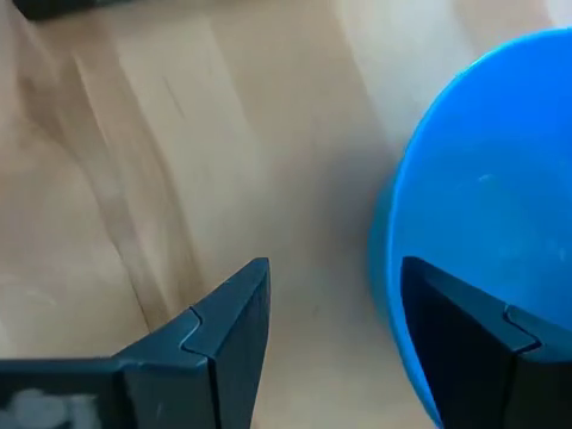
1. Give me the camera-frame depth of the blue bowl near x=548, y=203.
That's 138 mm.
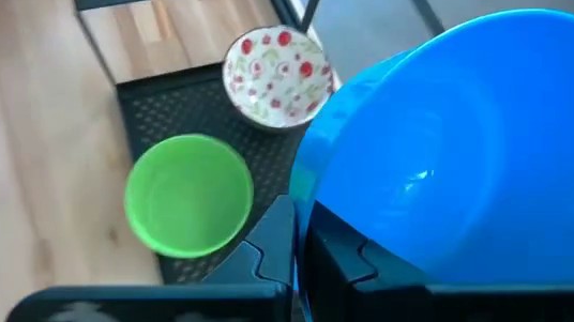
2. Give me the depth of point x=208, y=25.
That's 457 mm.
